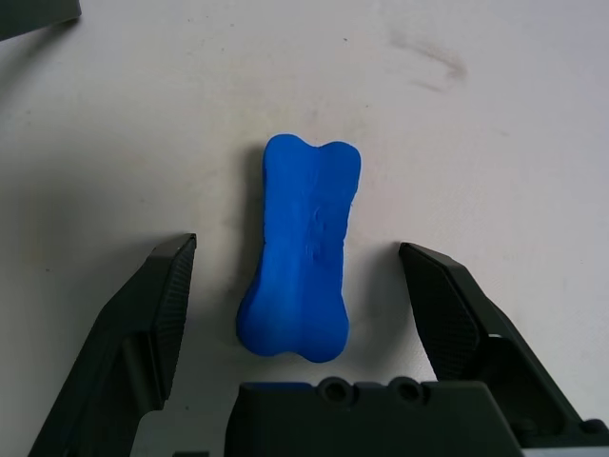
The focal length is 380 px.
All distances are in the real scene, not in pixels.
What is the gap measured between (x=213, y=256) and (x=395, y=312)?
73 mm

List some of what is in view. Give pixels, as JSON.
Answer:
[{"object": "bone-shaped eraser", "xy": [302, 251]}]

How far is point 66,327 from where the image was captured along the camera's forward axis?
133mm

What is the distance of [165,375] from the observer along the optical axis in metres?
0.089

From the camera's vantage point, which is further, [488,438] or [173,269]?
[173,269]

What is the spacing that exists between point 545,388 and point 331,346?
6.6cm

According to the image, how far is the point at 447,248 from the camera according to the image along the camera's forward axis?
0.152 meters

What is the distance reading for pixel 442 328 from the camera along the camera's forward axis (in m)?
0.106

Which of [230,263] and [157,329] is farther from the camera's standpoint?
[230,263]

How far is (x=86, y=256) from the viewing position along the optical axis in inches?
5.41

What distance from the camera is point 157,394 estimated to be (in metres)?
0.091

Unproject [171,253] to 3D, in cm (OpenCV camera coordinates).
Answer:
(-3.7, 0.7, 10.8)

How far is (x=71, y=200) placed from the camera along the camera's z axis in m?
0.140

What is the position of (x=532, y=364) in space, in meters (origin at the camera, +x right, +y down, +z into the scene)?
(0.050, 0.029, 0.079)

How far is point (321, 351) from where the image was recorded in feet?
0.418

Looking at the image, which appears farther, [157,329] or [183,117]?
[183,117]

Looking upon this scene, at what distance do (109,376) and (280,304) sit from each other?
62mm
